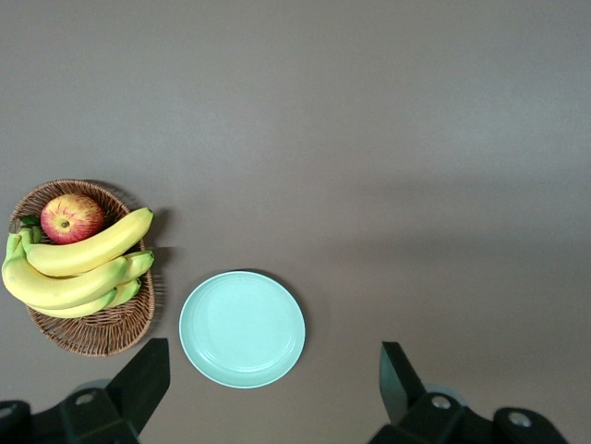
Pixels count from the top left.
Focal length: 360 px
**Would the apple @ column 72, row 217 be on the right or left hand side of a person facing the camera head-on?**
Right

**Shooting from very close at one fixed distance, which of the plate @ column 241, row 324 or the apple @ column 72, row 217 would need fewer photos stitched together to cover all of it?**
The apple

